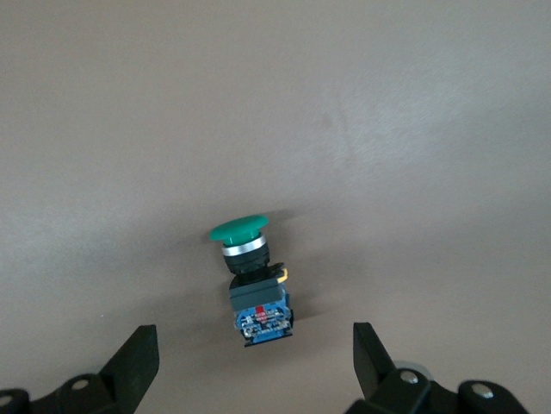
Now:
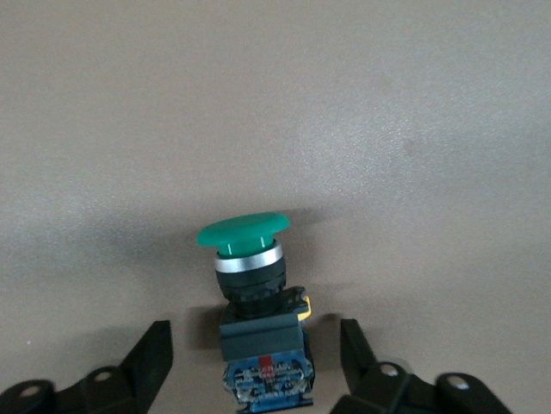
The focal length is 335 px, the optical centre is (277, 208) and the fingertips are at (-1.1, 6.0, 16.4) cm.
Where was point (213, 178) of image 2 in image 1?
[215, 195]
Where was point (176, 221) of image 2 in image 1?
[193, 225]
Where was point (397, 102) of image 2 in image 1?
[336, 133]
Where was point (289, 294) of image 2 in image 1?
[273, 268]
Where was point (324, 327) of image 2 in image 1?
[297, 286]
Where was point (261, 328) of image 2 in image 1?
[255, 289]
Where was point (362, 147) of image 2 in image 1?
[315, 166]
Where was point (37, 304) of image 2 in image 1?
[105, 290]
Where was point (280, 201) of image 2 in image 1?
[263, 206]
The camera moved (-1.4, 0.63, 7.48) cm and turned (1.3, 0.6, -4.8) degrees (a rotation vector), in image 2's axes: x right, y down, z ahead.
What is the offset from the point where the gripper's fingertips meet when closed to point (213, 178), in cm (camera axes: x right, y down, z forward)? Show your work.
Match in image 1: (215, 195)
Lens distortion: small
Without the rotation = (215, 195) rotated by (-1.3, -0.6, 4.8) degrees = (212, 197)
Parallax in y = 197 - 178 = 19 px
Pixels from centre = 197 - 208 = -11 px
Depth = (focal length * move down - pixels from centre * move ahead) / parallax = (335 * 0.63 - (-11) * 7.48) / 19 = (211.05 - (-82.28)) / 19 = 293.33 / 19 = 15.4 cm
Right of the camera = (x - centre x) * depth / focal length = (213 - 277) * 15.4 / 335 = -2.9 cm
Down from the camera = (y - centre y) * depth / focal length = (178 - 208) * 15.4 / 335 = -1.4 cm
From the fingertips = (right, down, depth) - fingertips = (-2.9, -1.4, 15.4) - (-1.1, 6.0, 16.4) = (-1.8, -7.4, -1.0) cm
If I closed now, would that point be between the fingertips? no
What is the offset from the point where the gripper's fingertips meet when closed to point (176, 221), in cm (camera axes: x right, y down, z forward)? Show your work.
Match in image 1: (193, 225)
Lens distortion: small
Without the rotation = (193, 225) rotated by (-1.3, -0.6, 4.8) degrees = (188, 225)
Parallax in x = 188 - 176 = 12 px
Pixels from centre = 188 - 277 = -89 px
Depth = (focal length * move right - pixels from centre * move ahead) / parallax = (335 * (-1.4) - (-89) * 7.48) / 12 = (-469 - (-665.72)) / 12 = 196.72 / 12 = 16.4 cm
Right of the camera = (x - centre x) * depth / focal length = (176 - 277) * 16.4 / 335 = -4.9 cm
Down from the camera = (y - centre y) * depth / focal length = (221 - 208) * 16.4 / 335 = 0.6 cm
From the fingertips = (right, down, depth) - fingertips = (-4.9, 0.6, 16.4) - (-1.1, 6.0, 16.4) = (-3.8, -5.4, 0.0) cm
If I closed now, would that point be between the fingertips? no
